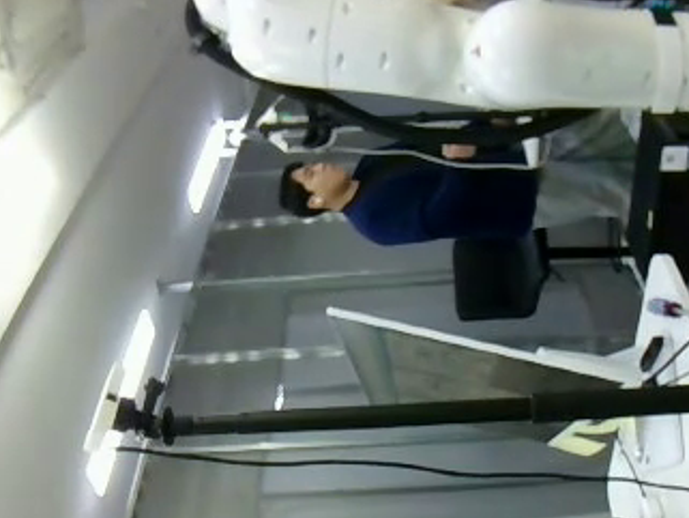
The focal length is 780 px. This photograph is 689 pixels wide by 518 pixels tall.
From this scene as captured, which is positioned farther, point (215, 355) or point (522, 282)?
point (215, 355)

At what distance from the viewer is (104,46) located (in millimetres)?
3438

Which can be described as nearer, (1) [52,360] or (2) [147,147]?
(1) [52,360]

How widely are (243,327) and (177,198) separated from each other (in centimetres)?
89.4

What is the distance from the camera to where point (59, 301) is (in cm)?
291.2

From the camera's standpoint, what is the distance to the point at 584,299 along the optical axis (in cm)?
386.8

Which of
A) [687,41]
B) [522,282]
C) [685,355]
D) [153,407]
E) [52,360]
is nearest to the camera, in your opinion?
[153,407]

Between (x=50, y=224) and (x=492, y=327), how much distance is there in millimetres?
2217

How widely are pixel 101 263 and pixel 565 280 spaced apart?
2325mm

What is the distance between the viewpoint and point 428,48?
784 mm

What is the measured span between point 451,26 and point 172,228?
11.987 feet

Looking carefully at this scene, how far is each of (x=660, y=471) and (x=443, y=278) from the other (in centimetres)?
321.4

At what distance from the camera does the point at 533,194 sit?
2845mm

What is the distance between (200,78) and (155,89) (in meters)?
0.887

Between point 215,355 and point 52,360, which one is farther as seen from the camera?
point 215,355

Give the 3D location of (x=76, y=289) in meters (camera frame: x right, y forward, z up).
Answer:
(-1.094, 3.063, -0.098)

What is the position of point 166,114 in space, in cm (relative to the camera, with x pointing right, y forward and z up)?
(-100.2, 429.5, 82.4)

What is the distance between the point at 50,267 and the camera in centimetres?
286.0

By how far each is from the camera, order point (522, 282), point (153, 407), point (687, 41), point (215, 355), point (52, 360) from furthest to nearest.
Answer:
point (215, 355) > point (522, 282) > point (52, 360) > point (687, 41) > point (153, 407)

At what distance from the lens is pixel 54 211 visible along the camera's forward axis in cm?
290.0

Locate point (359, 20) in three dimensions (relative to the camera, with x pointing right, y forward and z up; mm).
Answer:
(12, 782, 246)

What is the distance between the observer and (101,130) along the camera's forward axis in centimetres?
336.3

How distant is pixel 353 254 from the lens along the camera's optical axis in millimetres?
4380
